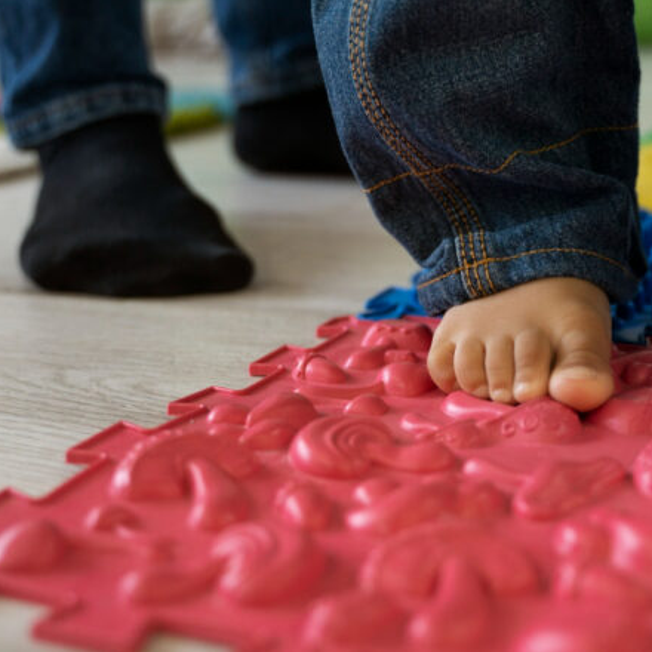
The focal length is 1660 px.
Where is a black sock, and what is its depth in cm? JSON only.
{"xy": [126, 220], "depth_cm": 68.3}
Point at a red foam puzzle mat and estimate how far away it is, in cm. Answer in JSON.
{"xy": [544, 556], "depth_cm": 42.2}
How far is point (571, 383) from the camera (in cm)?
50.2
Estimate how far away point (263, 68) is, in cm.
93.3
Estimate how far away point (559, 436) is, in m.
0.49
